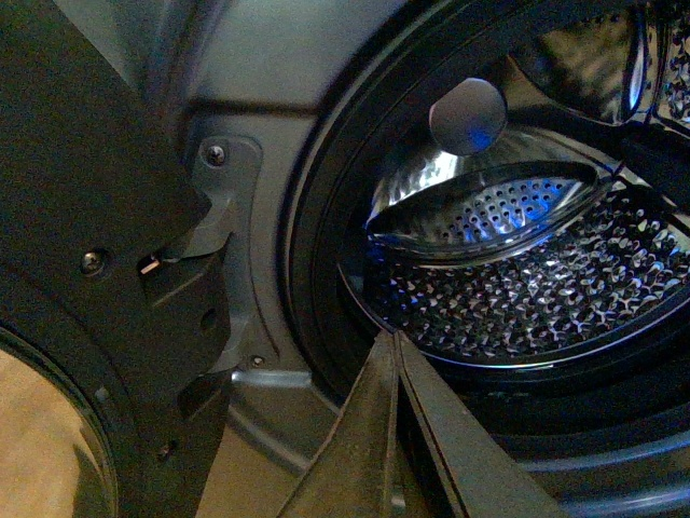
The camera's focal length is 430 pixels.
please estimate depth for pixel [552, 22]
Answer: That's 16.3 centimeters.
please estimate depth for pixel [430, 64]
Answer: That's 17.5 centimeters.
please estimate depth for pixel [507, 177]
Answer: That's 67.6 centimeters.
